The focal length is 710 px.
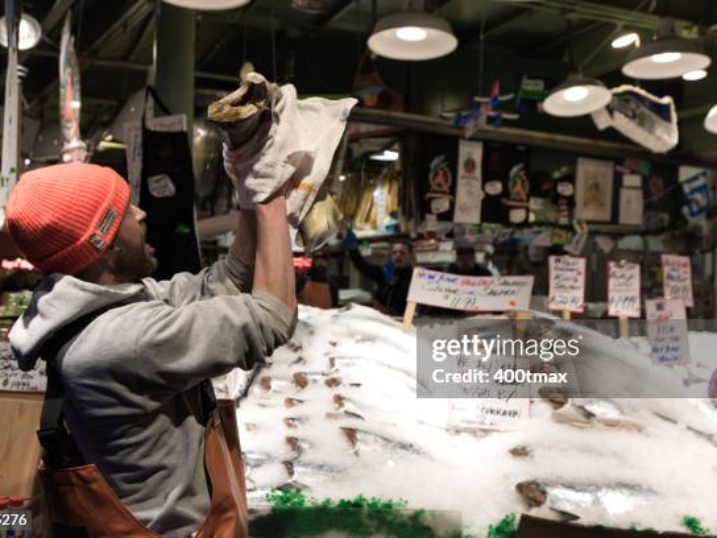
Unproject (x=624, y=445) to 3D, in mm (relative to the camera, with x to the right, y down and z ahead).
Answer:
(916, 607, 2474)

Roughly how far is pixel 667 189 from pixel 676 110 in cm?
98

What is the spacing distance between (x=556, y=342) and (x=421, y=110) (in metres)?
5.74

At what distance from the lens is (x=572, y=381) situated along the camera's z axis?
7.73 ft

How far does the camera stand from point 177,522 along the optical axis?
1327 mm

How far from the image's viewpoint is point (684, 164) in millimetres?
8439

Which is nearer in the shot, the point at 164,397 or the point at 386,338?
the point at 164,397

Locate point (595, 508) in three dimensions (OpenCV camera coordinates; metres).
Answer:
(0.74, 0.75, 2.23)

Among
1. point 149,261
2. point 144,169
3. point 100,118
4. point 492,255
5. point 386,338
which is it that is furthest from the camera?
point 100,118

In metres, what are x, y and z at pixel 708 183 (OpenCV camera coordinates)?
(4.65, -1.13, 9.55)

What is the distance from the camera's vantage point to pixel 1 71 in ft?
26.0

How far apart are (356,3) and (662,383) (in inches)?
196

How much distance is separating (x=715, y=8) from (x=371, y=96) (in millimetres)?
2889

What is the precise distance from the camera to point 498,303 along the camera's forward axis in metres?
2.81

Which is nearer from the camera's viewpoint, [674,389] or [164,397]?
[164,397]

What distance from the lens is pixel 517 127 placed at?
8.20 meters

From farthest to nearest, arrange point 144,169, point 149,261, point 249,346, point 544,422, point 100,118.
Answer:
point 100,118, point 144,169, point 544,422, point 149,261, point 249,346

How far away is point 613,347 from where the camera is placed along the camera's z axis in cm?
239

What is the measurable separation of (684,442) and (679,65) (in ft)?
9.43

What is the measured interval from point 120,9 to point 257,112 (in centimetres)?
478

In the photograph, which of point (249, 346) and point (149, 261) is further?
point (149, 261)

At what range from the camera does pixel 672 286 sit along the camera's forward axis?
13.9 feet

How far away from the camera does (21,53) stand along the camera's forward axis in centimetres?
551
